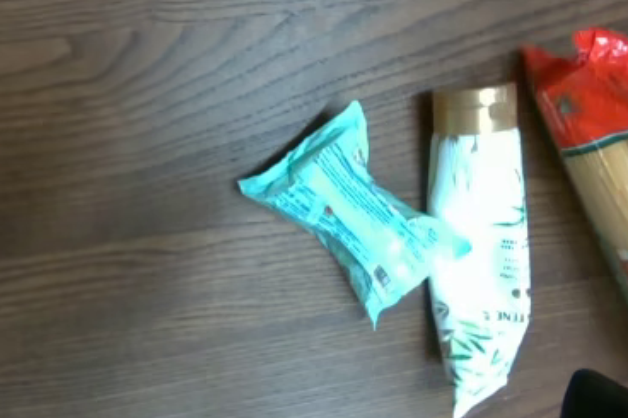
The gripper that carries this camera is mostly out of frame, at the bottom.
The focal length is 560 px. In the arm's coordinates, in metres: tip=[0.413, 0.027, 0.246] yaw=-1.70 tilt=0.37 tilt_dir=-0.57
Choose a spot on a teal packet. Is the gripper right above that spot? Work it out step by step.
Teal packet: pixel (384, 241)
Where the gripper would land: (194, 207)
Error right in the picture ≈ 0.110 m
Error up in the picture ≈ -0.016 m
Picture right, in the arm's axes = (cos(yaw), sin(yaw)) = (cos(-1.70), sin(-1.70)) = (-0.129, -0.992)
Picture up, in the arm's axes = (-sin(yaw), cos(yaw)) = (0.992, -0.129)
Move = error right · picture right + error up · picture up = 0.110 · (-0.129, -0.992) + (-0.016) · (0.992, -0.129) = (-0.030, -0.107) m
New position = tip + move = (0.413, 0.027) + (-0.030, -0.107) = (0.383, -0.080) m
Length of the move = √((-0.030)² + (-0.107)²) = 0.111 m
Lined up (within 0.02 m)? 0.111 ≥ 0.02, so no
